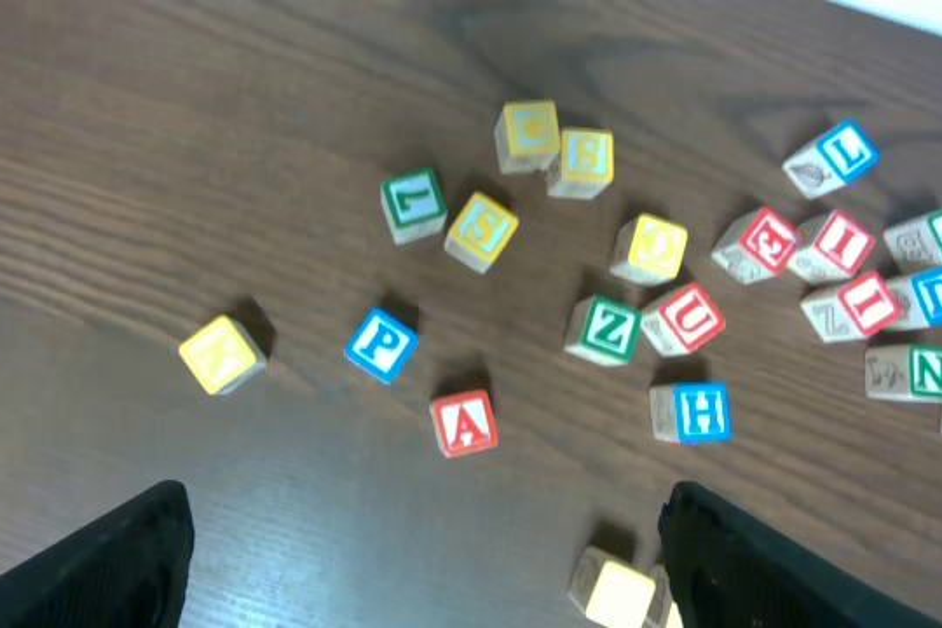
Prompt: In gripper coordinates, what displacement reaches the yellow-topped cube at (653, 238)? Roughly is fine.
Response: 0.13m to the right, 0.03m down, 0.24m forward

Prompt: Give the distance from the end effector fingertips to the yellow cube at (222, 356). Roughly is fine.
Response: approx. 0.23m

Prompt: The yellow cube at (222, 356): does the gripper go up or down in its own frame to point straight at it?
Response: down

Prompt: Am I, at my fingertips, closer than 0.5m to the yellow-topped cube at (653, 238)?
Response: yes

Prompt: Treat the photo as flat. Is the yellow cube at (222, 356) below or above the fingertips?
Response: above

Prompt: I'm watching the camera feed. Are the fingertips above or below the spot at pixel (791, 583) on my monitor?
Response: above

